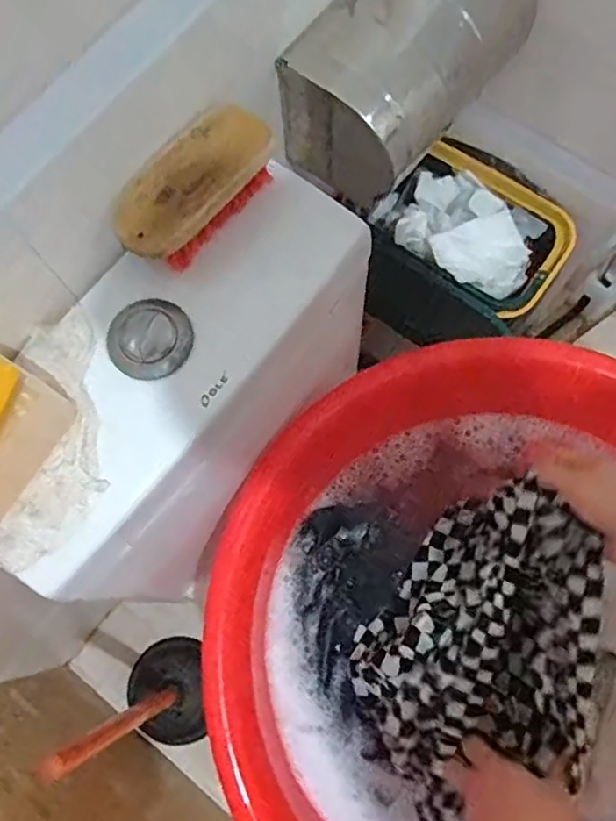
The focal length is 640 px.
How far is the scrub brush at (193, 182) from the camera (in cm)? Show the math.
Edge pixels: (255, 114), (124, 248)
Real size across the line of sight ~ 13.2 cm
Size in the image = sqrt((255 - 124)**2 + (248 - 114)**2) = 187 px
Distance from the camera = focal length * real size / size in the image = 640 * 13.2 / 187 = 45.2 cm
